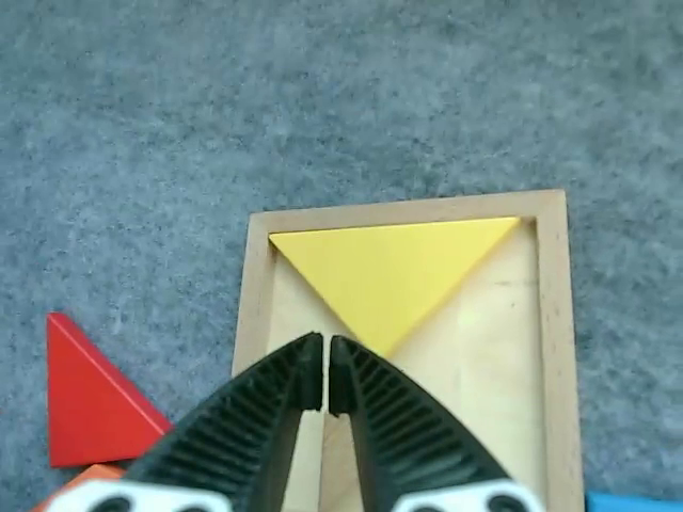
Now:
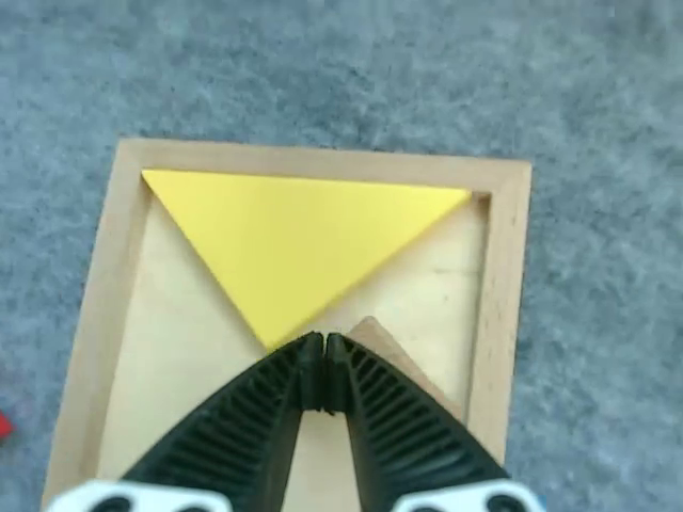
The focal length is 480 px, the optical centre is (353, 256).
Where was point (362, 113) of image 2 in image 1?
[427, 171]
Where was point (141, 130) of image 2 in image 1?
[264, 207]
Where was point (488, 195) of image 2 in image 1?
[534, 219]
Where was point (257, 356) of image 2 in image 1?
hidden
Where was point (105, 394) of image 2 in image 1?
hidden
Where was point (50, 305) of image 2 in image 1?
[210, 346]
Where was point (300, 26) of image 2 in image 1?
[371, 114]
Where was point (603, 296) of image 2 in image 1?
[643, 287]
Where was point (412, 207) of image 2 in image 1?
[474, 236]
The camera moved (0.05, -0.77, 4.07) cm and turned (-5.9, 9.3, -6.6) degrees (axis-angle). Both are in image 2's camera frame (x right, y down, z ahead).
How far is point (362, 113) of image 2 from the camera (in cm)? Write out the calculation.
In image 1: (427, 171)
Lens distortion: small
Without the rotation = (427, 171) rotated by (5.9, -9.3, 6.6) degrees = (362, 125)
Parallax in y = 125 - 113 = 12 px
Pixels from centre = 125 - 256 = -131 px
Depth = (focal length * move down - pixels from centre * move ahead) / parallax = (480 * (-0.77) - (-131) * 4.07) / 12 = (-369.6 - (-533.17)) / 12 = 163.57 / 12 = 13.6 cm
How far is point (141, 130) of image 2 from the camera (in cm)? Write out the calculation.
In image 1: (264, 207)
Lens distortion: small
Without the rotation = (264, 207) rotated by (5.9, -9.3, 6.6) degrees = (188, 138)
Parallax in x = 188 - 141 = 47 px
Pixels from centre = 188 - 353 = -165 px
Depth = (focal length * move right - pixels from centre * move ahead) / parallax = (480 * 0.05 - (-165) * 4.07) / 47 = (24 - (-671.55)) / 47 = 695.55 / 47 = 14.8 cm
